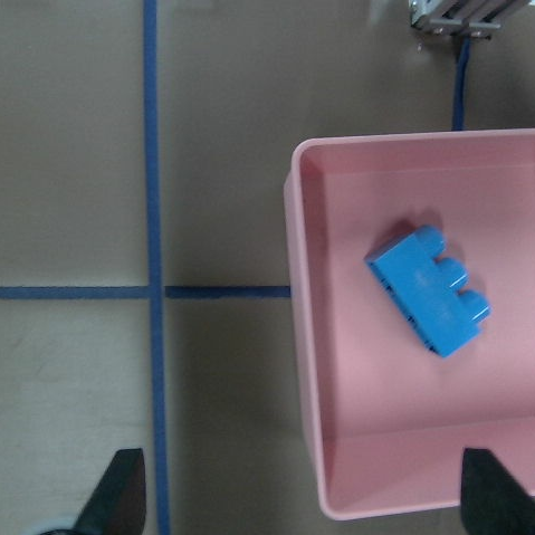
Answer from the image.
To center the gripper on the pink box at (523, 201), go left or right? right
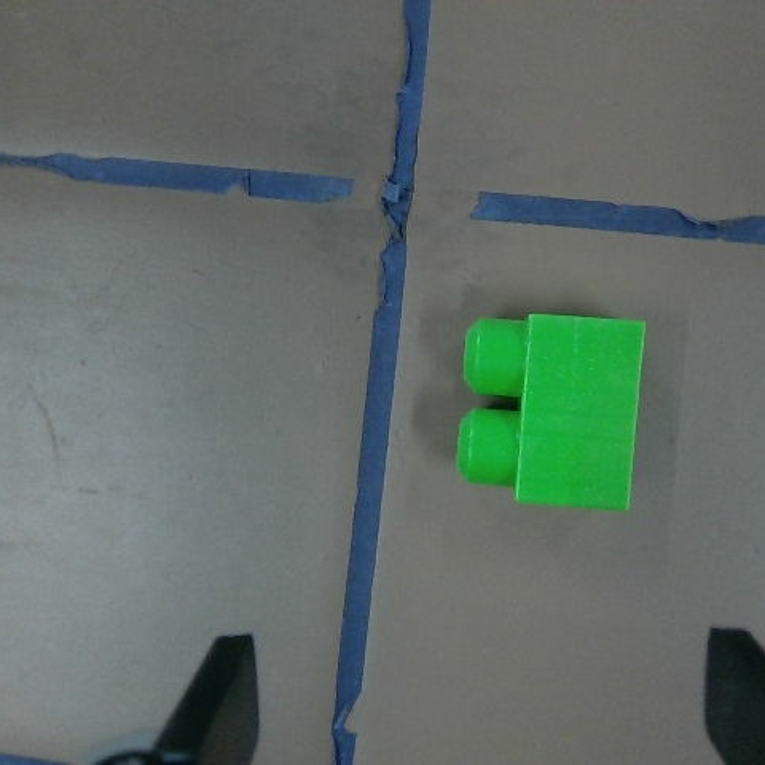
To center the gripper on the green block at (563, 450), go left or right? right
